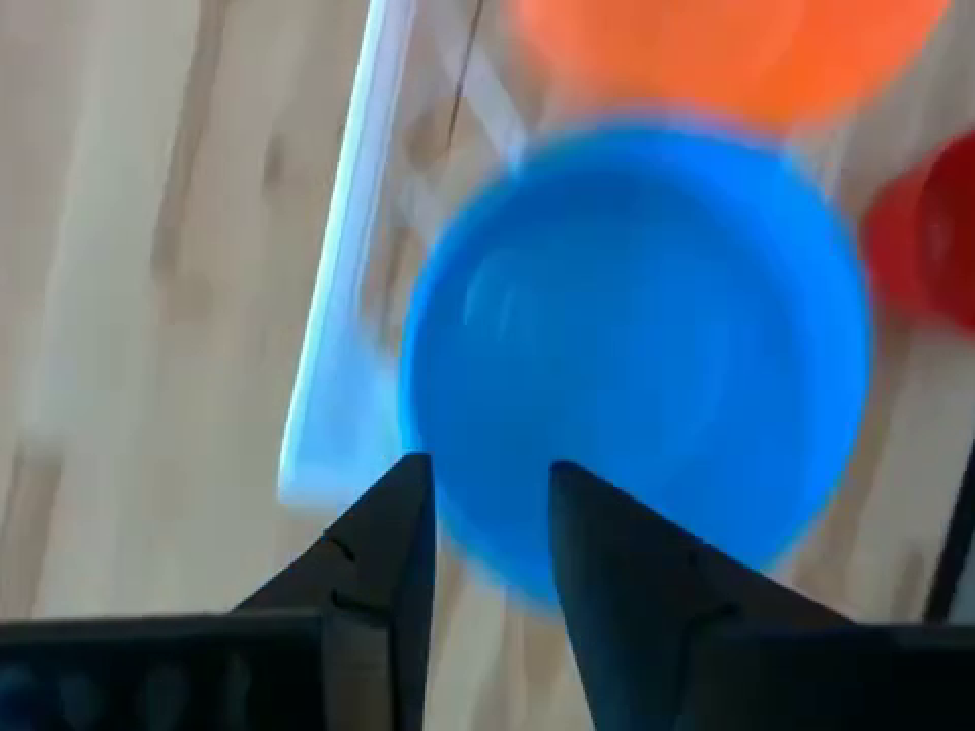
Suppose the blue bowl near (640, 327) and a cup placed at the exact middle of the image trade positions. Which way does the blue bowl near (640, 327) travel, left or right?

Left.

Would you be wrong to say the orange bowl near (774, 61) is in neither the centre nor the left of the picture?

No.

